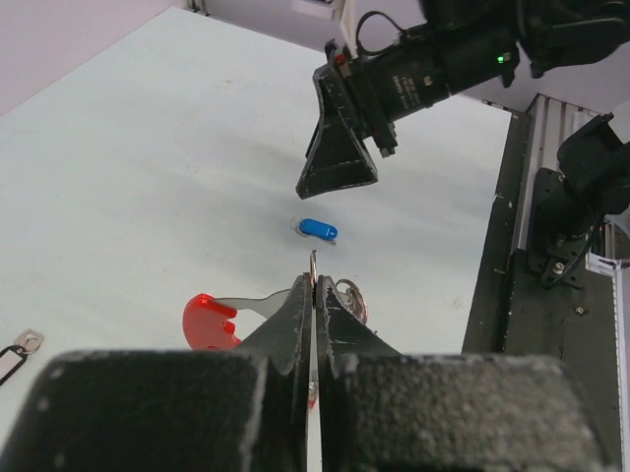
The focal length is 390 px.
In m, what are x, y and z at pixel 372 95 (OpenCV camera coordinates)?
(0.044, -0.116, 0.311)

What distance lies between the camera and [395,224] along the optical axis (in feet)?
1.653

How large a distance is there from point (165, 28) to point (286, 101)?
0.316m

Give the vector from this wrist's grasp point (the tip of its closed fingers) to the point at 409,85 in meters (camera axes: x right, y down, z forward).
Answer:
(0.075, -0.142, 0.159)

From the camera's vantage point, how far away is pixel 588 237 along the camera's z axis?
494 mm

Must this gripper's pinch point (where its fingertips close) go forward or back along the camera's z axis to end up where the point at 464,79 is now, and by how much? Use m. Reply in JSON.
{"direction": "forward", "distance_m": 0.150}

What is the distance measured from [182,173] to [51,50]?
1.023 ft

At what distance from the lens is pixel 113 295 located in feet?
1.361

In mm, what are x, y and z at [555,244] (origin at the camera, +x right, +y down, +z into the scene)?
(302, 7, 486)

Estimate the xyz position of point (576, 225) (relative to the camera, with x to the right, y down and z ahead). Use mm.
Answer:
(323, -17, 477)

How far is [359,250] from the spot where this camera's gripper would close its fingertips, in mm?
331

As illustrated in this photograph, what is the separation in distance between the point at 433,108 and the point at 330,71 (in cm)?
42.7

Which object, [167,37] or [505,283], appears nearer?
[505,283]

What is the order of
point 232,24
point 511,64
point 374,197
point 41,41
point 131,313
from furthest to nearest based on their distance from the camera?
point 232,24 > point 41,41 > point 374,197 > point 131,313 > point 511,64

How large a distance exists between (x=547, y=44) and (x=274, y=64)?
524mm

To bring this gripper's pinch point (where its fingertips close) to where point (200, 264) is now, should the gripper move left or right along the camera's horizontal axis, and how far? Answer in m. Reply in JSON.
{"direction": "left", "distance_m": 0.135}

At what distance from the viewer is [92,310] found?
0.403 m

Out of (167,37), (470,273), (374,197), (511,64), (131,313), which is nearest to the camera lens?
(511,64)

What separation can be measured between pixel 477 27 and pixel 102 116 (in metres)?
0.534

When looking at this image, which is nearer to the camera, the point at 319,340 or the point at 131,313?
the point at 319,340

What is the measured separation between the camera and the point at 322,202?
0.516 meters

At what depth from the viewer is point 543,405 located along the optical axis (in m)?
0.031

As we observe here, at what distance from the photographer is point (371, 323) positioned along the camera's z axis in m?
0.421

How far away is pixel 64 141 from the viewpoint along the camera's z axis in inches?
21.29

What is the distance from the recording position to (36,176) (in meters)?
0.501

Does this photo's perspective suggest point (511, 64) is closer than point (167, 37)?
Yes

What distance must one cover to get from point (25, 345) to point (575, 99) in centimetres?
89.1
